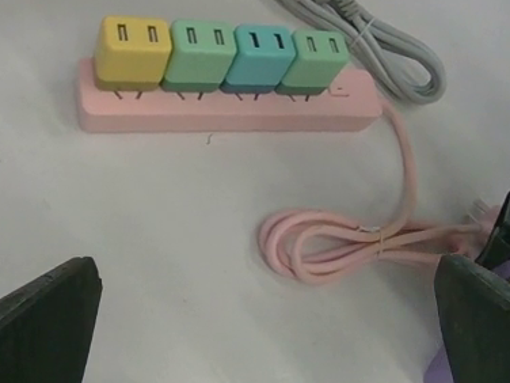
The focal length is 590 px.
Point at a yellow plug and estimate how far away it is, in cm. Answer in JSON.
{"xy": [134, 42], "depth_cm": 34.2}
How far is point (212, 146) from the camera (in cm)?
42.0
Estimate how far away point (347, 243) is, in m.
0.420
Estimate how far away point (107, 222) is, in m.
0.368
